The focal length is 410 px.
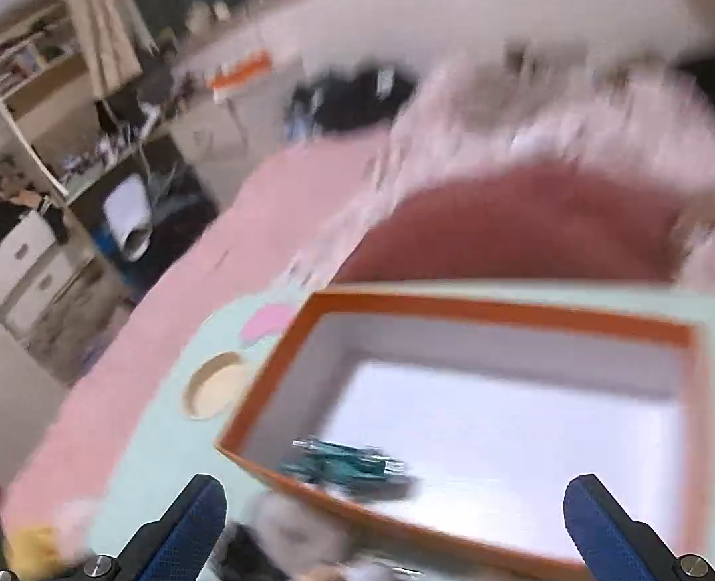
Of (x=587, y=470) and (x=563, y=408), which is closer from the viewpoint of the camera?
(x=587, y=470)

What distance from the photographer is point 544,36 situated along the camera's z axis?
93.7 cm

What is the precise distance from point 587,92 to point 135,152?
70.00 inches

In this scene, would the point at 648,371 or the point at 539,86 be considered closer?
the point at 648,371

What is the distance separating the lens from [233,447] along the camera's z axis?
0.216 metres

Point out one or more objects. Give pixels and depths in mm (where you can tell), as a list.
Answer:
- teal circuit board (346, 464): 216 mm
- box (492, 548)

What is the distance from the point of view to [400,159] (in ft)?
2.822

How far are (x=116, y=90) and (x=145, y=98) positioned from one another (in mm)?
161

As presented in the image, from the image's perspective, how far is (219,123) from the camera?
1.277 metres

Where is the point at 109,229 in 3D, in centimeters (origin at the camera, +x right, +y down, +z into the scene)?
(-112.9, -32.1, 161.7)

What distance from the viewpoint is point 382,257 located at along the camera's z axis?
0.387m

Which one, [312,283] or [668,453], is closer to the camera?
[668,453]

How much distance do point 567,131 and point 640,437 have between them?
1.411 feet

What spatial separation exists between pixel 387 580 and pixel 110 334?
1954mm

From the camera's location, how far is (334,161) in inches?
43.73

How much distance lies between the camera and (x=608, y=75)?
0.798m

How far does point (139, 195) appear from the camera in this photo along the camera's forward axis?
5.297ft

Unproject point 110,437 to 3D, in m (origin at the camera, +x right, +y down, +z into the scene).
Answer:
(-0.463, 0.246, 0.620)
